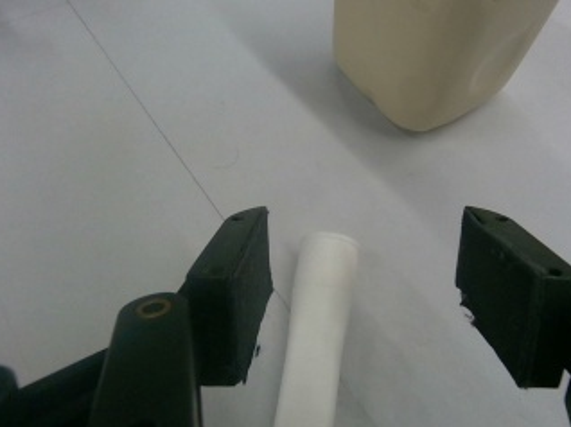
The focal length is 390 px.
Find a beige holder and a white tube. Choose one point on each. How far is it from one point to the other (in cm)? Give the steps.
Beige holder: at (430, 52), depth: about 15.5 cm
White tube: at (324, 282), depth: about 14.4 cm
Gap in the image plane: about 9.9 cm
Depth gap = 15.5 - 14.4 = 1.1 cm
Total distance = sqrt(gap in the image plane^2 + depth gap^2) = sqrt(9.9^2 + 1.1^2) = 10.0 cm
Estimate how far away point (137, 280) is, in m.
0.164
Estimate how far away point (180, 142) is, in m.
0.197
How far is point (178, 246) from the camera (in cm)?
17.2
